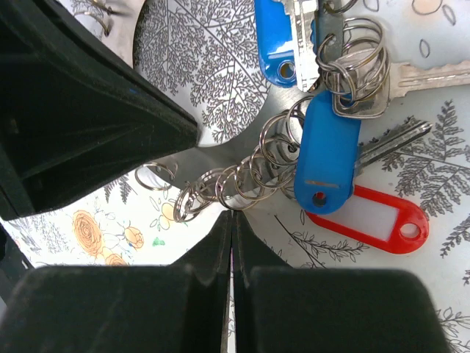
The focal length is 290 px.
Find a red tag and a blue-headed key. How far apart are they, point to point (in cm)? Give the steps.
Red tag: pixel (402, 239), depth ~ 11.4 cm
Blue-headed key: pixel (324, 187), depth ~ 11.2 cm
Difference across the image ~ 3.8 cm
Depth difference = 11.4 - 11.2 = 0.2 cm
Distance = sqrt(difference across the image**2 + depth difference**2) = sqrt(3.8**2 + 0.2**2) = 3.8 cm
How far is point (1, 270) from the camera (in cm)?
35.4
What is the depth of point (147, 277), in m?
0.034
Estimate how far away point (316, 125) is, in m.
0.111
